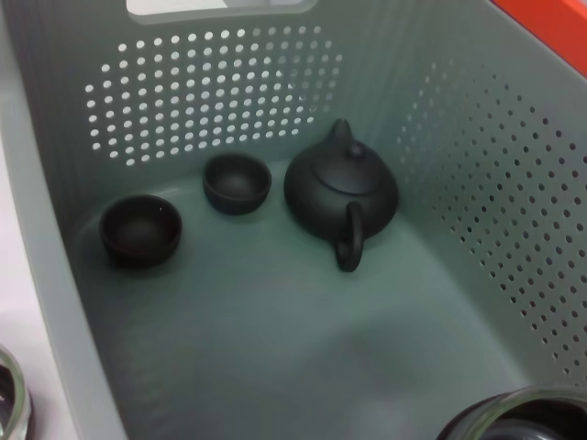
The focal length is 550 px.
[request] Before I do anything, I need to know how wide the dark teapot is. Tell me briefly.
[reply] About 0.076 m across.
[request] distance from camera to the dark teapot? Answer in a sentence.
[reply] Its depth is about 0.390 m.
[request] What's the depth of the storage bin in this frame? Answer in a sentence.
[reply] The storage bin sits about 0.351 m away.
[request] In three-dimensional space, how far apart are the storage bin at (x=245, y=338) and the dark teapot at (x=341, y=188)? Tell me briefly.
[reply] 0.123 m or so.
